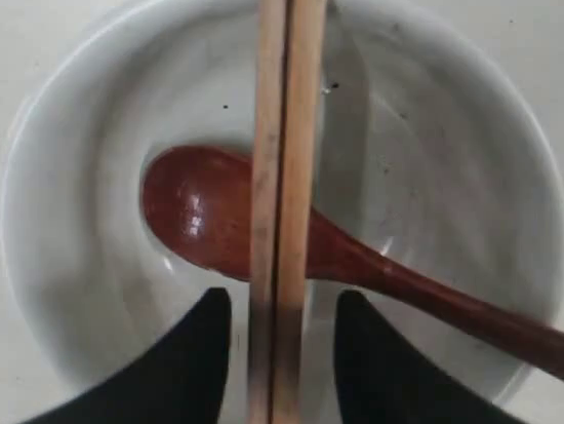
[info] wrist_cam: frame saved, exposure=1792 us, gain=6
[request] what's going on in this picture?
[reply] a pair of plain wooden sticks, like chopsticks, is between two black gripper fingers, above a whitish bowl with a reddish-brown spoon in it.
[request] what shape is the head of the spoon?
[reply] a rounded oval
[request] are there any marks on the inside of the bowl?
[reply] yes, there are a few small dark specks scattered on it.
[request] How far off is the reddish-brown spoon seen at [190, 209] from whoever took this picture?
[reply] about 0.141 m
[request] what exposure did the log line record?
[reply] 1792 us
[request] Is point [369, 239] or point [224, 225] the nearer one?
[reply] point [224, 225]
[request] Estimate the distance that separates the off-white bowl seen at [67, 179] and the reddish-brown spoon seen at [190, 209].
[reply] about 0.033 m
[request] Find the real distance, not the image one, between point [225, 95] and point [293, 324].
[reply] about 0.071 m
